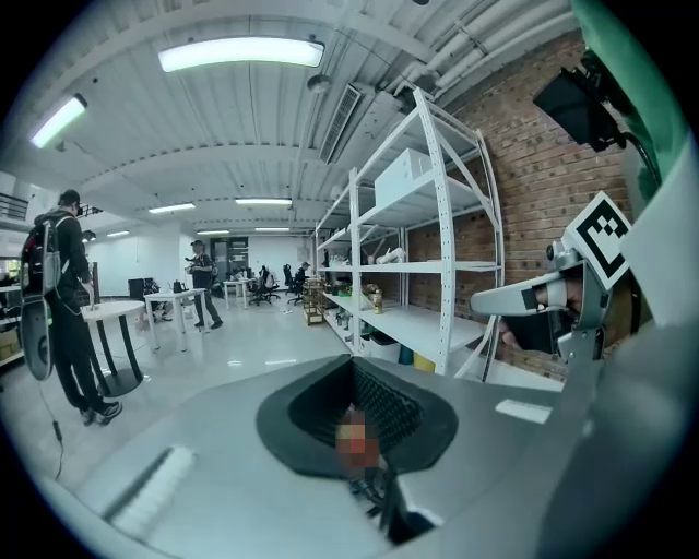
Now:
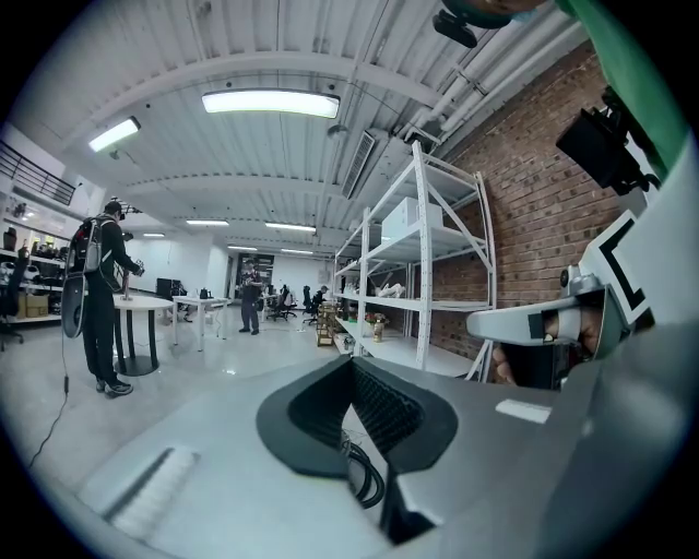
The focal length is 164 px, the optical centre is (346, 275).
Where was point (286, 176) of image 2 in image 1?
[256, 142]
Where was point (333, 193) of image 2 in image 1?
[310, 159]
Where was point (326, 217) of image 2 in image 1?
[301, 188]
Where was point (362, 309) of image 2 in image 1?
[357, 280]
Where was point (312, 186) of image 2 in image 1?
[286, 151]
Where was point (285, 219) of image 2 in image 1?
[257, 194]
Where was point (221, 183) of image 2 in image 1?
[183, 161]
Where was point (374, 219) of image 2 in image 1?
[362, 181]
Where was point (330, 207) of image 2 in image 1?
[306, 176]
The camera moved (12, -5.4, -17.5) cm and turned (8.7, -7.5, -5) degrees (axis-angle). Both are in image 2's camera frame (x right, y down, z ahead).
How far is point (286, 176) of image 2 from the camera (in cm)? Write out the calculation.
Same point in image 1: (256, 142)
Lens distortion: too large to triangulate
Depth: about 243.7 cm
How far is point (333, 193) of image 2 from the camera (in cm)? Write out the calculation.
Same point in image 1: (310, 159)
Lens distortion: too large to triangulate
Depth: about 265.2 cm
